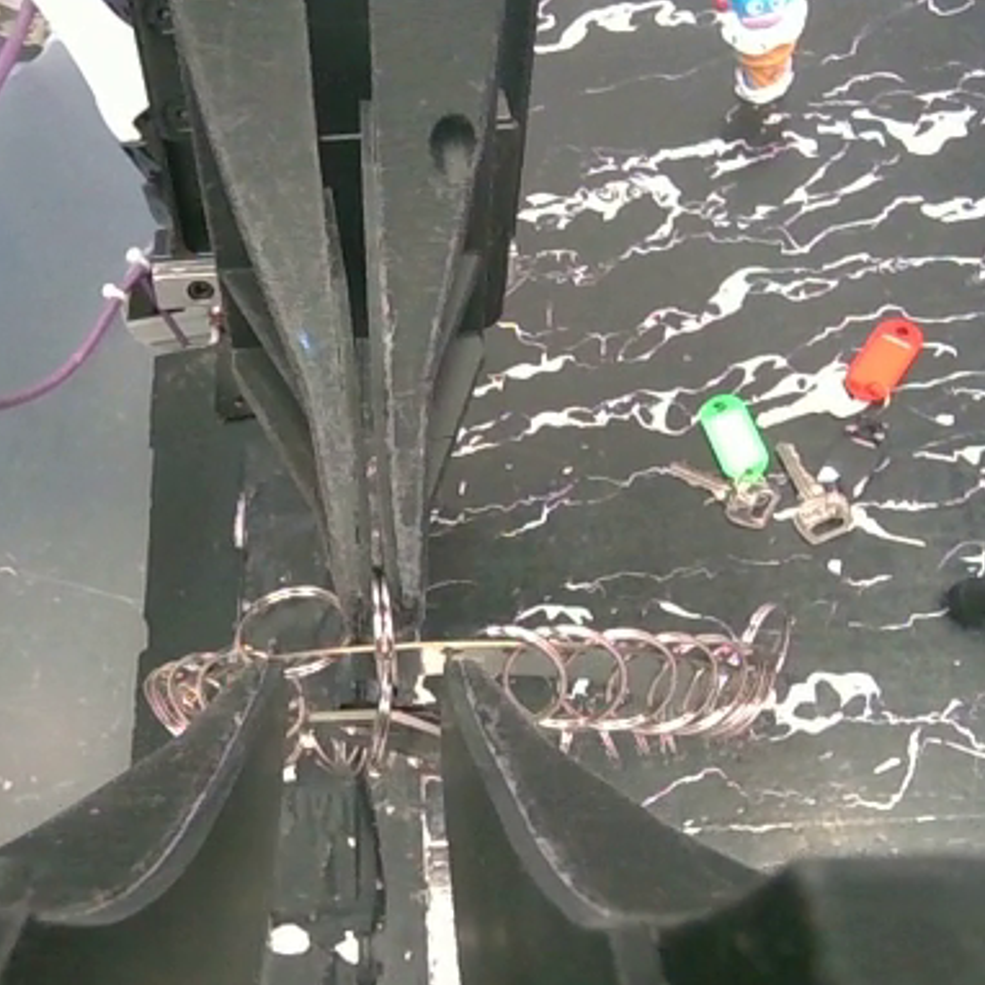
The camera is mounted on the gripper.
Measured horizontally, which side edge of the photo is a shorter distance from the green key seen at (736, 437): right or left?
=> right
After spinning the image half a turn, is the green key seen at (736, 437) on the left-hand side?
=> yes
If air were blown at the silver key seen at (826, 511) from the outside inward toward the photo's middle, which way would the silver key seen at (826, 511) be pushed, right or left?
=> left
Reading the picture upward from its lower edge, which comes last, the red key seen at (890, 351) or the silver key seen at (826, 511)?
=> the red key
